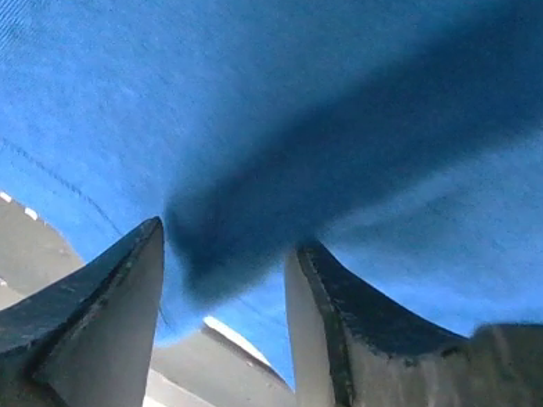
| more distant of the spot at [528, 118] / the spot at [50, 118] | spot at [50, 118] |
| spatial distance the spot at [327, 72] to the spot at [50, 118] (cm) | 7.8 |
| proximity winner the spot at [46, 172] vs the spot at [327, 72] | spot at [327, 72] |
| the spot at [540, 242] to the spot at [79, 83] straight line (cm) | 12.7 |
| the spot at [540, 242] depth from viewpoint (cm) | 14.7 |
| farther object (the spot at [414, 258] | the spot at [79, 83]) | spot at [414, 258] |
